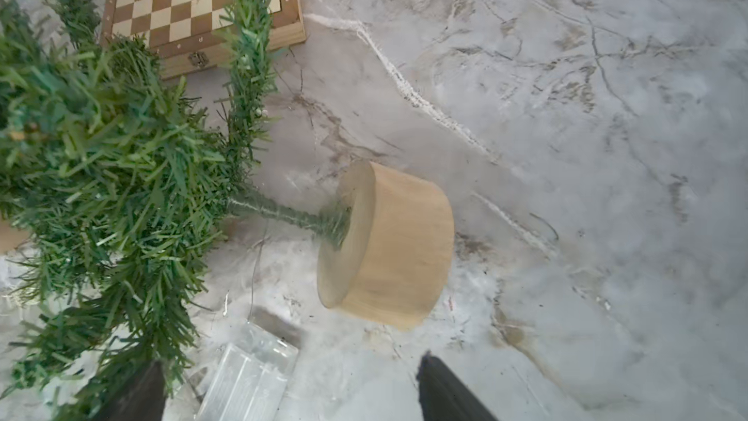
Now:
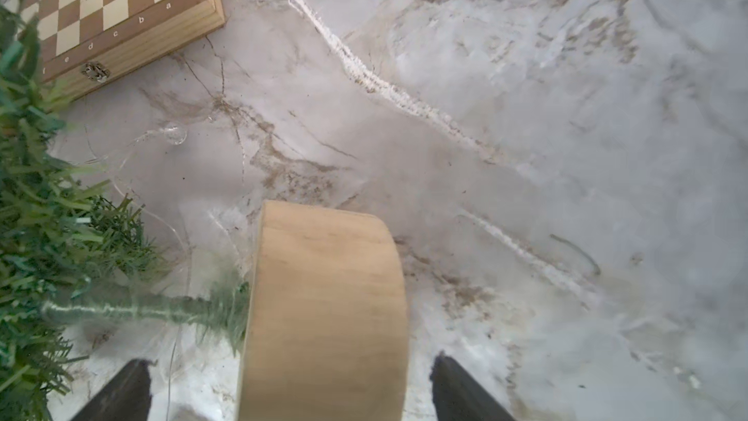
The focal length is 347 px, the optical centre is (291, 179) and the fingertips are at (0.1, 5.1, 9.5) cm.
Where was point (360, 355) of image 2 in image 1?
[428, 246]
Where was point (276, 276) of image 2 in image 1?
[385, 196]
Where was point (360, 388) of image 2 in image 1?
[426, 263]
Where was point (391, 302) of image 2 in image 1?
[446, 223]
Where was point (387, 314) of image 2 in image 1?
[444, 228]
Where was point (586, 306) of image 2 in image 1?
[548, 258]
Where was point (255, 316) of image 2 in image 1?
[374, 214]
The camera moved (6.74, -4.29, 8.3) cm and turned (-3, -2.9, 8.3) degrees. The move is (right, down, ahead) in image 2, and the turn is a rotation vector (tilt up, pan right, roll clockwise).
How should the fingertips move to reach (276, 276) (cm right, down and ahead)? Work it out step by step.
Match in image 1: (385, 196)
Lens distortion: small
With the camera's turn undone = (385, 196) rotated by (3, 2.9, -8.3) degrees = (404, 163)
Shift in x = 404 − 276 = 128 px
Pixels from centre = 404 − 291 = 113 px
Depth = (focal length × move right − pixels from centre × move ahead) / shift = (347 × 6.74 − 113 × 8.3) / 128 = (2338.78 − 937.9) / 128 = 1400.88 / 128 = 10.9 cm
Right of the camera ≈ -0.5 cm
Down from the camera ≈ 2.8 cm
Offset = (right, down, depth) − fingertips = (-0.5, 2.8, 10.9) − (0.1, 5.1, 9.5) = (-0.6, -2.3, 1.4) cm
Between the fingers? no
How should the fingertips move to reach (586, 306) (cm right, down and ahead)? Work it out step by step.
Match in image 1: (548, 258)
Lens distortion: small
With the camera's turn undone = (548, 258) rotated by (3, 2.9, -8.3) degrees = (582, 202)
Shift in y = 202 − 306 = -104 px
Pixels from centre = 202 − 179 = 23 px
Depth = (focal length × move down − pixels from centre × move ahead) / shift = (347 × (-4.29) − 23 × 8.3) / (-104) = (-1488.63 − 190.9) / (-104) = -1679.53 / (-104) = 16.1 cm
Right of the camera ≈ 13.7 cm
Down from the camera ≈ 5.5 cm
Offset = (right, down, depth) − fingertips = (13.7, 5.5, 16.1) − (0.1, 5.1, 9.5) = (13.6, 0.4, 6.6) cm
Between the fingers? no
